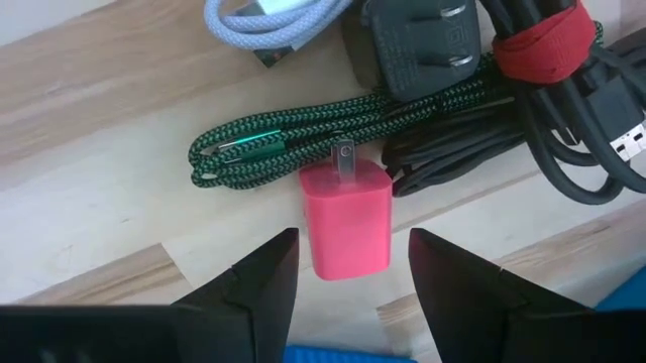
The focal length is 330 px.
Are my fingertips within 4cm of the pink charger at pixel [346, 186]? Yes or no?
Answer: yes
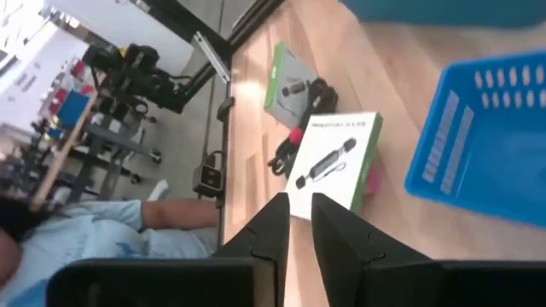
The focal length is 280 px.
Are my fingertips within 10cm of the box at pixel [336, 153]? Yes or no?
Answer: no
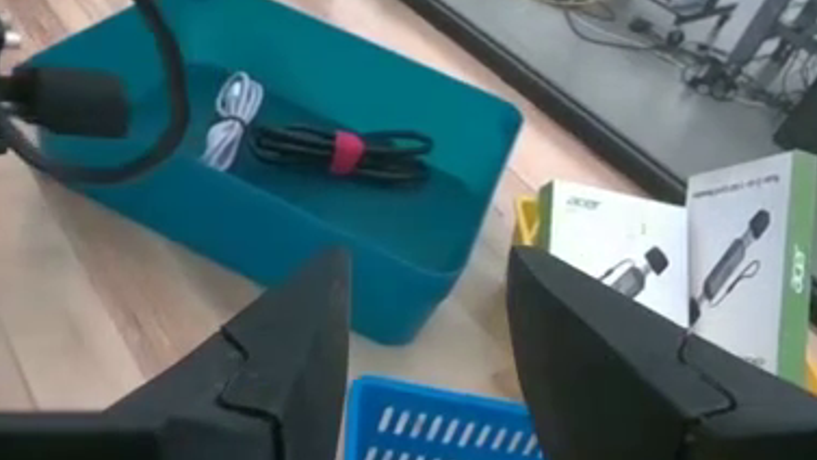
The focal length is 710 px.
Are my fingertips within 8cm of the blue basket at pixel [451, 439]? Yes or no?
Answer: no
